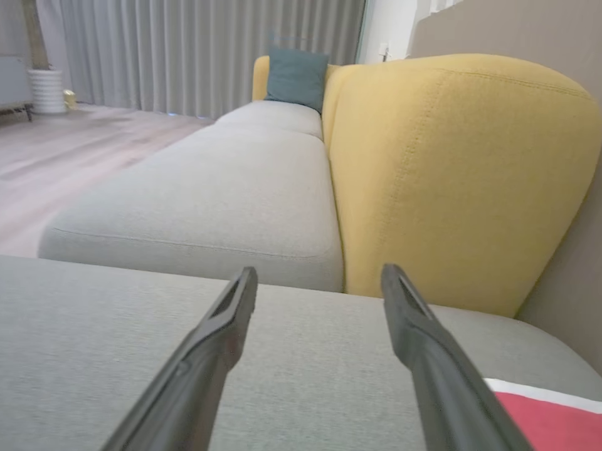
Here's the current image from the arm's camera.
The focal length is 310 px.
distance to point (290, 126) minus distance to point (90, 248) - 1.02m
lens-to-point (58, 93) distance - 2.85m
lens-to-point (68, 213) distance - 0.57m
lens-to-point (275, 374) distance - 0.27m
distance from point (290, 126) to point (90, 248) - 1.18m
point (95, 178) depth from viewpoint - 1.63m
